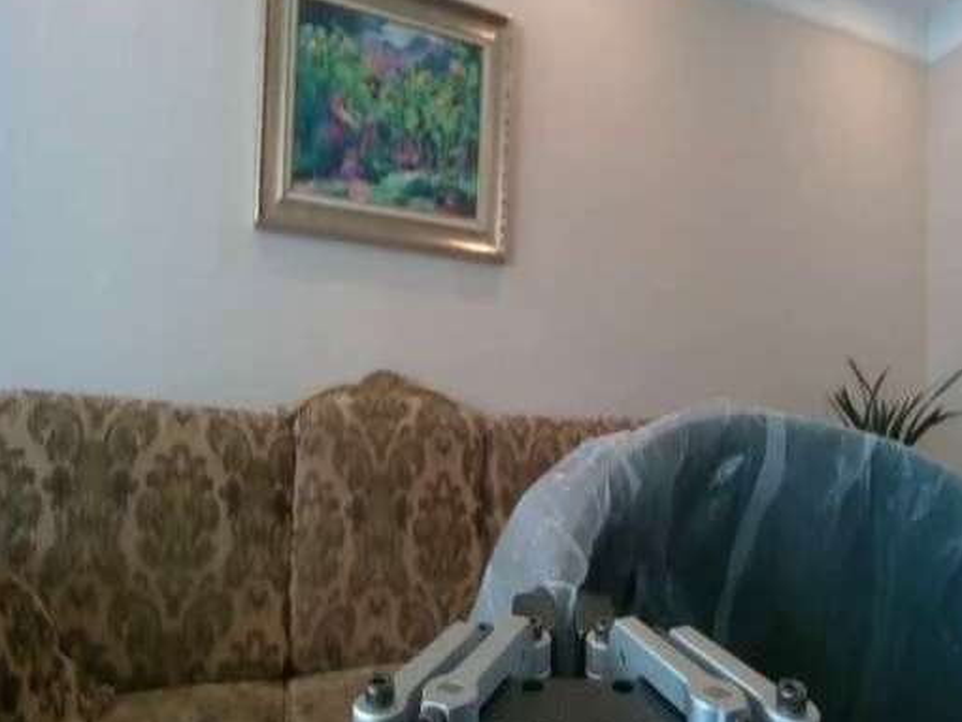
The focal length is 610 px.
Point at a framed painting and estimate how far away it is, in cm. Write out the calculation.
Location: (387, 74)
Endpoints: (262, 97), (509, 109)
Span in the image = √((509 − 262)² + (109 − 97)²) = 247 px
Physical span ≈ 78.5 cm
Distance from the camera = focal length × physical span / span in the image = 610 × 78.5 / 247 = 193.9 cm
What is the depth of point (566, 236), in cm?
222.1
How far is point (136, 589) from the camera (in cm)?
137.9
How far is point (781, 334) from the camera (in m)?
2.598
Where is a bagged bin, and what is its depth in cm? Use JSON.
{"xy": [959, 649], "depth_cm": 25.0}
